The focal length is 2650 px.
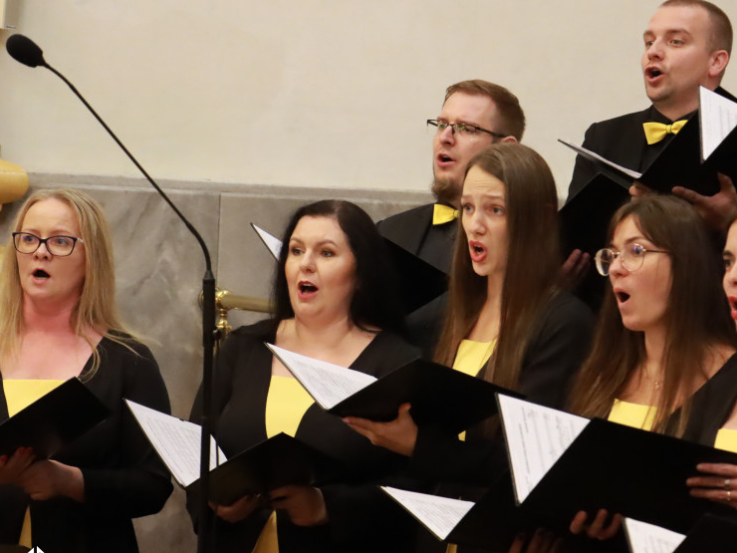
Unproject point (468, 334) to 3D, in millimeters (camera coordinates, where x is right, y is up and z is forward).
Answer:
(238, -137, 6283)

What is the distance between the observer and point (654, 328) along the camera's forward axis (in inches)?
215

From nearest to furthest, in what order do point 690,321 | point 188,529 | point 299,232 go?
point 690,321 → point 299,232 → point 188,529

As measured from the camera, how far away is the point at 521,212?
6112 millimetres

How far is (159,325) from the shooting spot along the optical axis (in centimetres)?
913

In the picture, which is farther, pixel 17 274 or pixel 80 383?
pixel 17 274

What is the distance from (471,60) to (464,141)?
2.57 m

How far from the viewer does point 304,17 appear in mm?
9781

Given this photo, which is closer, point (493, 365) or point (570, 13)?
point (493, 365)

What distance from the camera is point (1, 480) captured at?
6062 millimetres

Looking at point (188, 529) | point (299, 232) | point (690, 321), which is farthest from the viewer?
point (188, 529)

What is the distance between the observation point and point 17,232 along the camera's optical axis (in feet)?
22.8

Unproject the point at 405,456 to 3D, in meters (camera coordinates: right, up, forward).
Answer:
(0.09, -0.42, 6.21)

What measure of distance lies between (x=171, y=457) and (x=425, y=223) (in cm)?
238

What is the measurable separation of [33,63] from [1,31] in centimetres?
363

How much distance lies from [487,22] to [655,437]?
608 cm

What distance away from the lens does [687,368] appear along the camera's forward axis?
5.28m

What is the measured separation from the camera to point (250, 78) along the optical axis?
31.6 ft

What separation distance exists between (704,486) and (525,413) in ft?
1.07

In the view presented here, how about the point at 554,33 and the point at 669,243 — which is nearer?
the point at 669,243

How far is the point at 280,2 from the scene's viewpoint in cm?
973

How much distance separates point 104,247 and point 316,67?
2931 millimetres

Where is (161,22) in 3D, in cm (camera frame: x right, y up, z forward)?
(-74, 91, 945)
